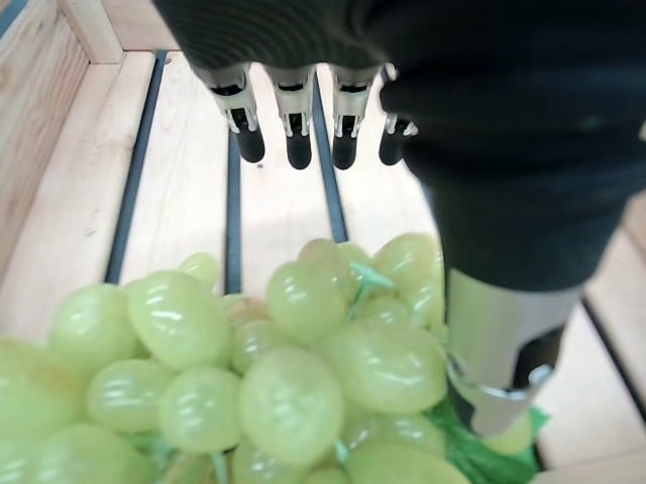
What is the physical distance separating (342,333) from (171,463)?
6.2 cm

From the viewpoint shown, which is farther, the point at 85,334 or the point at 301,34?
the point at 85,334

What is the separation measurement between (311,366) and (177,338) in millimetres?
44

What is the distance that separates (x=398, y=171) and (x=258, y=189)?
11.0cm

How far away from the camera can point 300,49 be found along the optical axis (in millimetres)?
69

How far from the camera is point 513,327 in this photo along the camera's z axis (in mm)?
63

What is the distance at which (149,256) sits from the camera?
0.694ft

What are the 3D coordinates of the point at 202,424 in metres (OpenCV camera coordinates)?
(-0.035, 0.045, 0.088)

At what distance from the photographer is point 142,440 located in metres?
0.10

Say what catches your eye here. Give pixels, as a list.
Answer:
- grapes (292, 372)

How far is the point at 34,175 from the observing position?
0.766 feet

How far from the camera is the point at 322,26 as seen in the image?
0.202ft

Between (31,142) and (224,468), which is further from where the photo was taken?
(31,142)

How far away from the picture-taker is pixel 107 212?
0.23 metres

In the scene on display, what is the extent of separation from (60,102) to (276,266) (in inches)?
9.50

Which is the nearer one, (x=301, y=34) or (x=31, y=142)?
(x=301, y=34)

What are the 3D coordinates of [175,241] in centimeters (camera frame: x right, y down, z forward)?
(-10.6, -1.3, 21.7)

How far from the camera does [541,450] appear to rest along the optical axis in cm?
15.6
